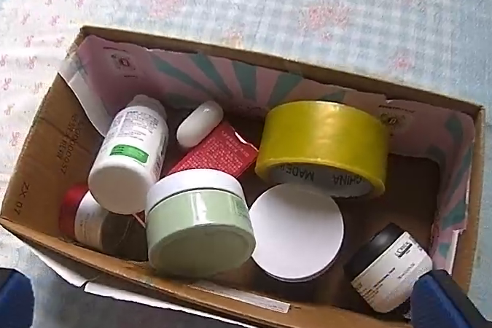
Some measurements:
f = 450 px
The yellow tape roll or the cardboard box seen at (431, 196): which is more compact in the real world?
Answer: the yellow tape roll
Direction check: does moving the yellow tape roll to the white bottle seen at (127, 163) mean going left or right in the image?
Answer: left
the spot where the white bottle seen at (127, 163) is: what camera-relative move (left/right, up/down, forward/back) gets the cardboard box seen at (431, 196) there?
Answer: left by 0.232 metres, then up by 0.028 metres, then back by 0.033 metres
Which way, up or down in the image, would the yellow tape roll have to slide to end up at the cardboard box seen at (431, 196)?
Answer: down
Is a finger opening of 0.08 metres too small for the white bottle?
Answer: no
